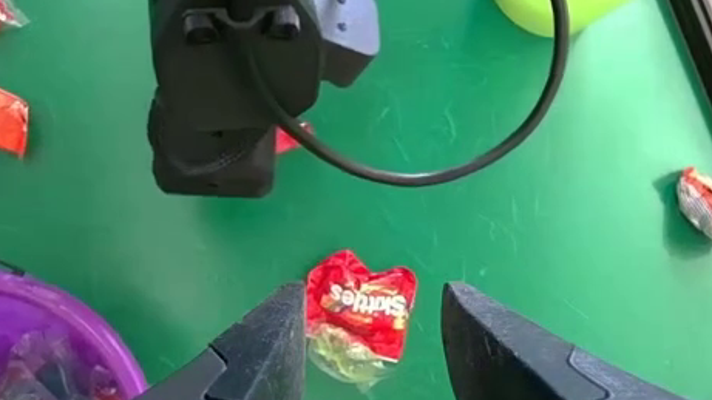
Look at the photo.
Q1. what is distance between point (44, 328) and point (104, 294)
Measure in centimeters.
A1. Approximately 4.2cm.

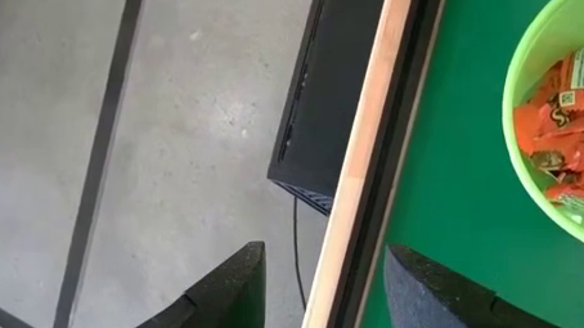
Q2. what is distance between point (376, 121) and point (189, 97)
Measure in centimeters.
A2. Approximately 115.8cm.

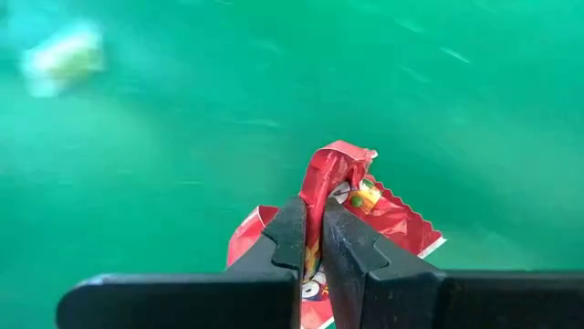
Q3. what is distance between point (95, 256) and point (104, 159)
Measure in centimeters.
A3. Approximately 8.1cm.

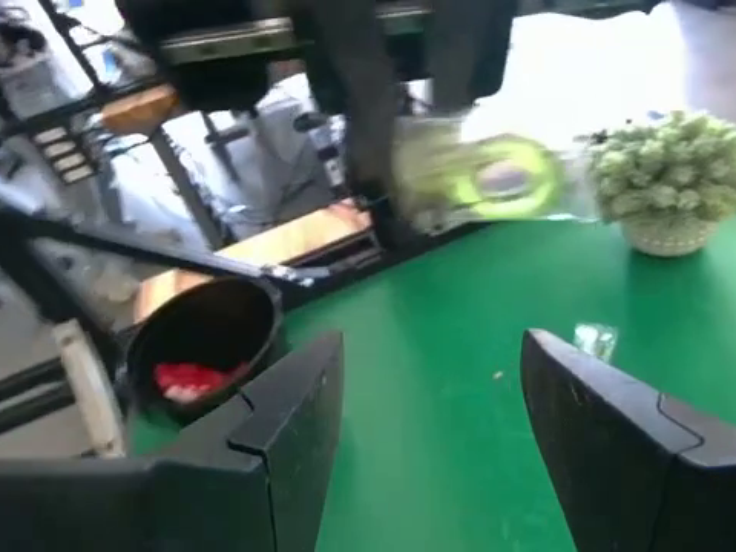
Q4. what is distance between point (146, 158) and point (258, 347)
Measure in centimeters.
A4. Approximately 131.2cm.

